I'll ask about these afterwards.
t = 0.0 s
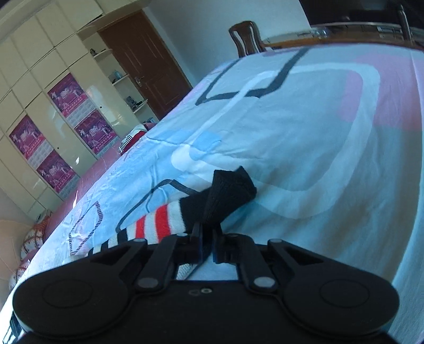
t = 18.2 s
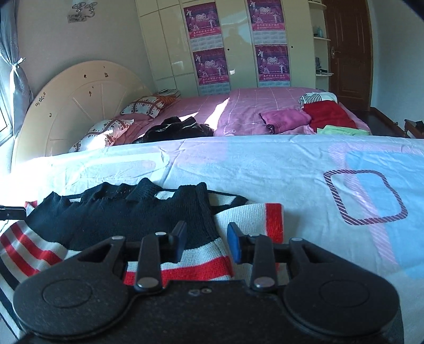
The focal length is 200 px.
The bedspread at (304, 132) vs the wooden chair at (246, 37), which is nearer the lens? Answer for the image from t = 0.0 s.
The bedspread
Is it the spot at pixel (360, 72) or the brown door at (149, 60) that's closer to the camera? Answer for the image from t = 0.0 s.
The spot at pixel (360, 72)
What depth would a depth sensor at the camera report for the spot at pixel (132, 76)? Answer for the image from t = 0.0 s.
2.61 m
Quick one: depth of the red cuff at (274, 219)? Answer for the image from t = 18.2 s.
0.19 m
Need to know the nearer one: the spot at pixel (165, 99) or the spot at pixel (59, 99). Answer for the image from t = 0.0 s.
The spot at pixel (59, 99)
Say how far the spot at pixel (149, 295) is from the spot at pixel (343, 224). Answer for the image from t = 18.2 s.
0.22 m
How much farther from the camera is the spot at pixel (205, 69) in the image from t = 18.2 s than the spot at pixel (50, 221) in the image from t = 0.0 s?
0.64 m
